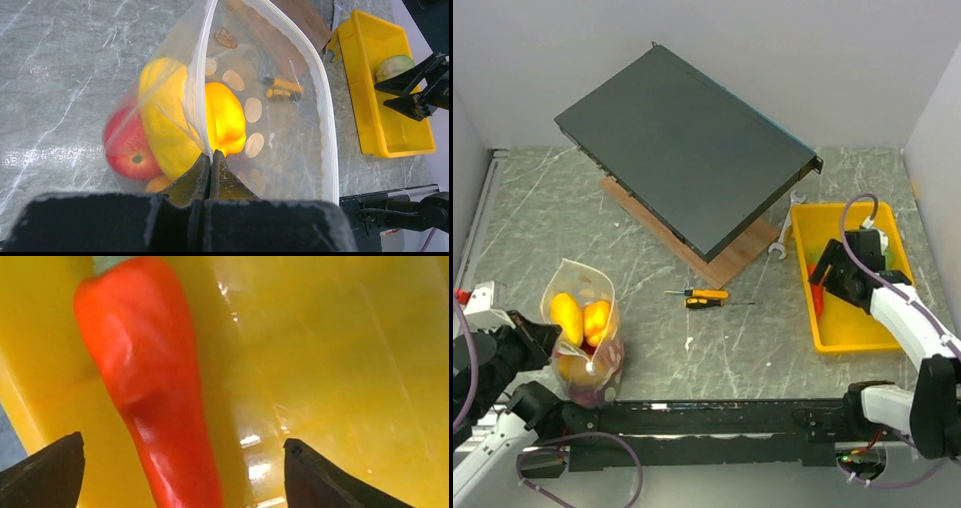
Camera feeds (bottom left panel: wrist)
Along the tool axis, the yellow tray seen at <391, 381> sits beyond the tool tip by 3.3 centimetres.
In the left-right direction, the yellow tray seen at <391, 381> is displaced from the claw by 8.1 centimetres right.
